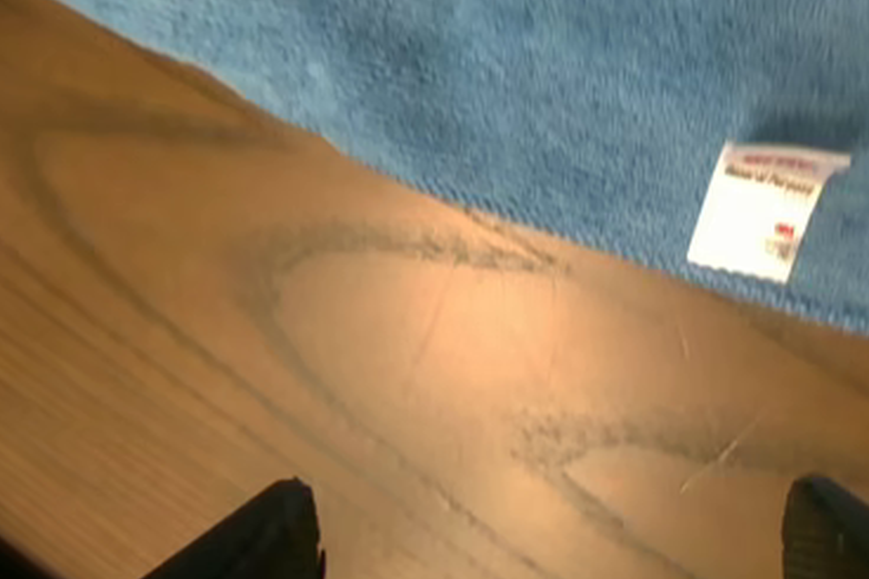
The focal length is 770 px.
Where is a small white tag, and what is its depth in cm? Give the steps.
Pixel: (771, 176)
Opposite edges: (746, 273), (788, 147)
Span in pixels = sqrt((788 - 746)^2 + (273 - 147)^2) = 133 px
Physical span ≈ 2.7 cm
Depth = focal length * physical span / span in pixels = 770 * 2.7 / 133 = 15.6 cm
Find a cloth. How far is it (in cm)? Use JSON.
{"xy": [534, 10], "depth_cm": 16.4}
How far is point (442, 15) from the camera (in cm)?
17.2
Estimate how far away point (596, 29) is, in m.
0.160
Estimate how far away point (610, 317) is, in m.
0.178
